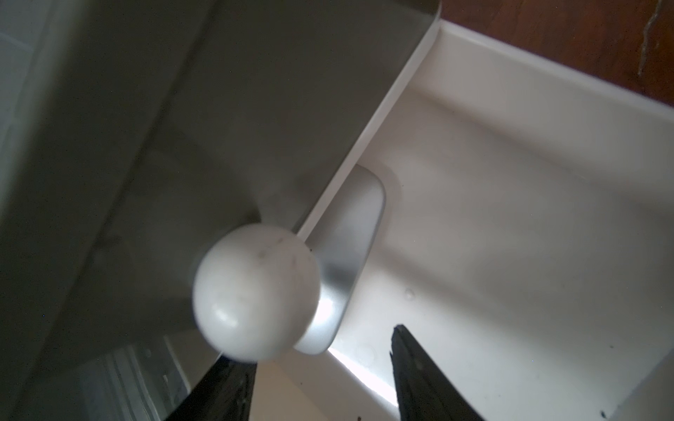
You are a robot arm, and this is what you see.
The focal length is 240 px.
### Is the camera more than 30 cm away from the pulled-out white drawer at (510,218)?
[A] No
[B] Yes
A

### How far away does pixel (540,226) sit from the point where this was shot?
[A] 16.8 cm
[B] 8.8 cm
A

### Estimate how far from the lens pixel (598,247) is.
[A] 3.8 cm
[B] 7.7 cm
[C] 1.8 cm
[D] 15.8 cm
D

